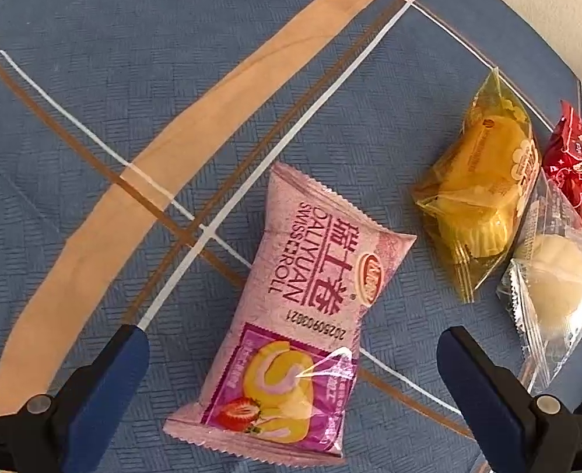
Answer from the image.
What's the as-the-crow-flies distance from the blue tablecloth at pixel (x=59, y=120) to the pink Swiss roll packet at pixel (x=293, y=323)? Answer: It comes to 13.6 centimeters.
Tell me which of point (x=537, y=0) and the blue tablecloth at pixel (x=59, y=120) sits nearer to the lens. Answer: Going with the blue tablecloth at pixel (x=59, y=120).
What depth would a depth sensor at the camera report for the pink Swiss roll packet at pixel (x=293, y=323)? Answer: About 10.9 centimeters from the camera.
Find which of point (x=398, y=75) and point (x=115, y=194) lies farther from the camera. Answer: Point (x=398, y=75), I'd say.
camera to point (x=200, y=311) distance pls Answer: About 13.4 centimeters from the camera.
